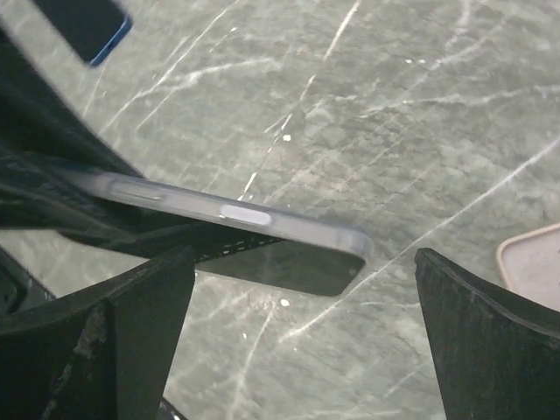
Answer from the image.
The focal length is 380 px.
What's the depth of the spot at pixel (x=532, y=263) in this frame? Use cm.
25.3cm.
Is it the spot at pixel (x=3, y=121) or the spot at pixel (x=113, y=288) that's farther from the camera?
The spot at pixel (x=3, y=121).
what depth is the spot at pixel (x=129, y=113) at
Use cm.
40.5cm.
